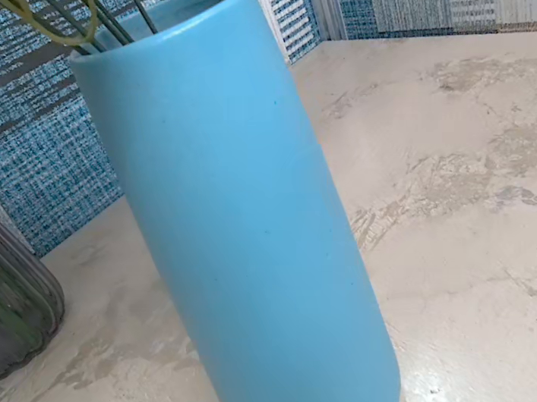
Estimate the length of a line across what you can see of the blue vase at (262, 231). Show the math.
True size: about 7.9 cm
Endpoints: (161, 276), (339, 198)
Size in the image = sqrt((339 - 161)^2 + (276 - 198)^2) = 194 px
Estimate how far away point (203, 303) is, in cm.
20.7
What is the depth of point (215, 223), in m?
0.188
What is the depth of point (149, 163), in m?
0.178
